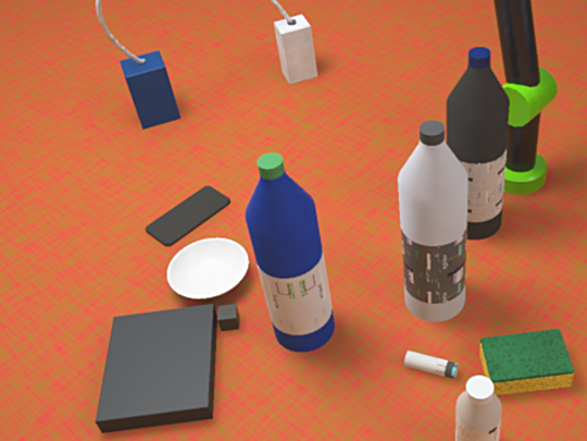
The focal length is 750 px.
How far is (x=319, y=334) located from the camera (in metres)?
1.043

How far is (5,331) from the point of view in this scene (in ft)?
3.843

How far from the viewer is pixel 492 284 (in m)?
1.097

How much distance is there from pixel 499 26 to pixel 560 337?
45.2 cm

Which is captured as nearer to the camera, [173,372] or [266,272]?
[266,272]

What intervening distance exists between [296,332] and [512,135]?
47.2cm

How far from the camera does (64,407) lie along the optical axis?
105.3cm

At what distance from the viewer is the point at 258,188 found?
0.901 m

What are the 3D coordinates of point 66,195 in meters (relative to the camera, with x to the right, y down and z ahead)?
(-0.407, -0.045, 1.393)

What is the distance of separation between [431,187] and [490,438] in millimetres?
302

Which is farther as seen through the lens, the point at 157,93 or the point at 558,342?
the point at 157,93

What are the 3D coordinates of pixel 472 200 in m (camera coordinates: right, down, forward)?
(0.268, -0.029, 1.113)

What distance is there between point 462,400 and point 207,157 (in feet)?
2.447

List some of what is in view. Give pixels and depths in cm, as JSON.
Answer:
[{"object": "sponge", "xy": [526, 362], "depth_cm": 95.0}, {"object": "bottle", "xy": [289, 258], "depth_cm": 93.0}]

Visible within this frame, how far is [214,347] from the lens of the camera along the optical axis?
1077mm

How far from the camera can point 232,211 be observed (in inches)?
51.10

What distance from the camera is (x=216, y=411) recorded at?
39.81 inches

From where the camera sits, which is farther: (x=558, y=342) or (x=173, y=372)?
(x=173, y=372)
